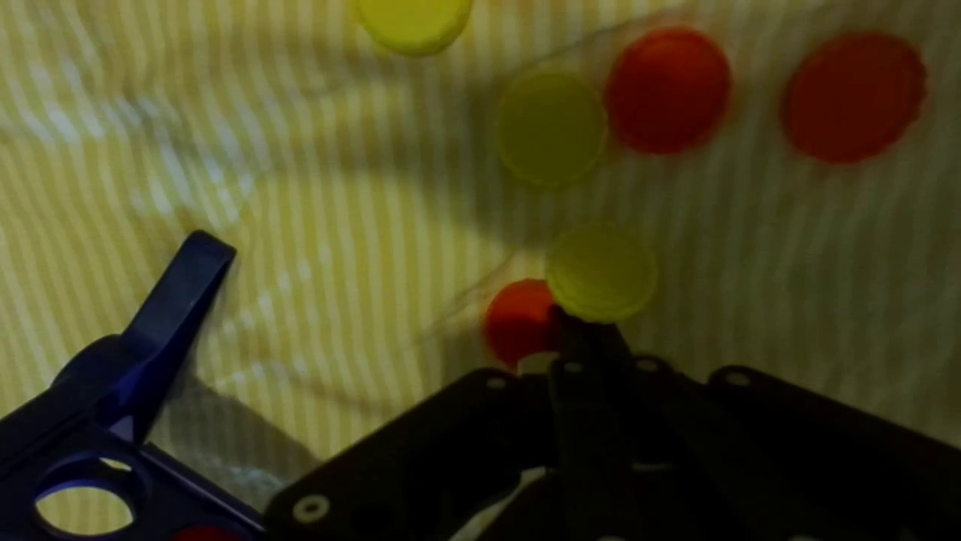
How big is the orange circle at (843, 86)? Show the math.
Real span ≈ 3.2 cm
Endpoints: (812, 55), (897, 140)
Apparent span = √((897 - 812)² + (140 - 55)²) = 120 px
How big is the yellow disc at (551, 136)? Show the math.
Real span ≈ 3.1 cm
Endpoints: (551, 73), (551, 187)
Apparent span = 187 - 73 = 114 px
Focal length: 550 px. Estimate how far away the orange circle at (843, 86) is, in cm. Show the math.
Distance = focal length × real span / apparent span = 550 × 3.2 / 120 = 14.7 cm
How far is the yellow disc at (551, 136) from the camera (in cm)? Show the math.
Distance = focal length × real span / apparent span = 550 × 3.1 / 114 = 15.0 cm
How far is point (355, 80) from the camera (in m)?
0.16
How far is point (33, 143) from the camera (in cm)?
17.5
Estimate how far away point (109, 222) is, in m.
0.18
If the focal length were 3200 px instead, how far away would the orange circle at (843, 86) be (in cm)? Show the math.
Distance = focal length × real span / apparent span = 3200 × 3.2 / 120 = 85.3 cm
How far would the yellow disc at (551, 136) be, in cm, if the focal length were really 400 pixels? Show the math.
Distance = focal length × real span / apparent span = 400 × 3.1 / 114 = 10.9 cm
